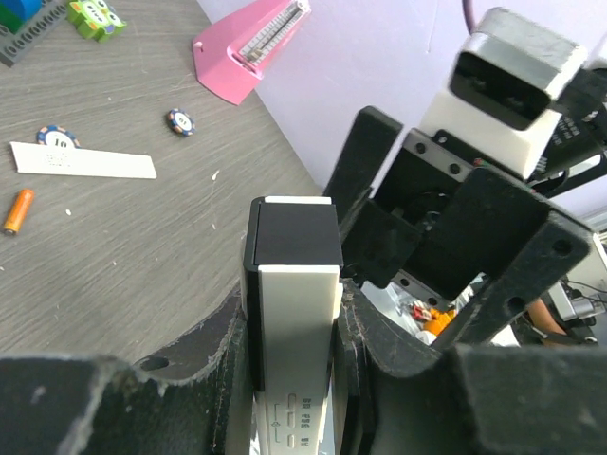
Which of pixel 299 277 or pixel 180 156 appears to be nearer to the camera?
pixel 299 277

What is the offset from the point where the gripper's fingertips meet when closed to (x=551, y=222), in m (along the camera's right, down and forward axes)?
(0.108, -0.021, 0.025)

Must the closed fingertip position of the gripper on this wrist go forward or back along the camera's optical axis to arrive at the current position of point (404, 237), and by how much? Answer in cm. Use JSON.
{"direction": "forward", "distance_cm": 7.5}

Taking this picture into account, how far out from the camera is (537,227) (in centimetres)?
18.6

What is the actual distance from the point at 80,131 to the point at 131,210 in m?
0.098

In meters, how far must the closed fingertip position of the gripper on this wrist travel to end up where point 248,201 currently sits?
0.488

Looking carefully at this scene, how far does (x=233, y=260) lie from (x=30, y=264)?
0.805ft

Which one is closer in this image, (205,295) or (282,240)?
(282,240)

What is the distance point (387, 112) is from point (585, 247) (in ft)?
2.184

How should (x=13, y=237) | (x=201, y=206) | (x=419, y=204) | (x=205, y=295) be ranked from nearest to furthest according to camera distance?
(x=419, y=204)
(x=13, y=237)
(x=205, y=295)
(x=201, y=206)

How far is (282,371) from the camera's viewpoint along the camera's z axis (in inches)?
4.41

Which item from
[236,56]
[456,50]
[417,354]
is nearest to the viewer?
[417,354]

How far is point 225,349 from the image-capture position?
3.14 inches

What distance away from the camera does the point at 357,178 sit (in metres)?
0.201

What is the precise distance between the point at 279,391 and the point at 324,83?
2.507 ft

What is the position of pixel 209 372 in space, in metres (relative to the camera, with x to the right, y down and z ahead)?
(-0.014, 0.022, 0.062)

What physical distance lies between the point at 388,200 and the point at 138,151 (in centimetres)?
36.2

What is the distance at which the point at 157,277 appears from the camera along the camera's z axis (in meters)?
0.430

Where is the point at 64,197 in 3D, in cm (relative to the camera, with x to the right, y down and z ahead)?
(-22.4, -2.8, 38.2)

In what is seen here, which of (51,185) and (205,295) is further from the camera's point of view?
(205,295)

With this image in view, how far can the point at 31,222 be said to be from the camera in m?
0.349

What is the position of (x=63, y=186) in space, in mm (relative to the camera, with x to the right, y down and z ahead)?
(-227, -39, 387)

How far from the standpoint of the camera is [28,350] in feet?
1.002

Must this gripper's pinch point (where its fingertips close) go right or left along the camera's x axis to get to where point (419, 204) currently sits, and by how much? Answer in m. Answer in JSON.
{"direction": "right", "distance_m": 0.065}

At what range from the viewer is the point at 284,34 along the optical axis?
2.112 ft

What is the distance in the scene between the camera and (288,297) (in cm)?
9.5

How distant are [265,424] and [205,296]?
1.180ft
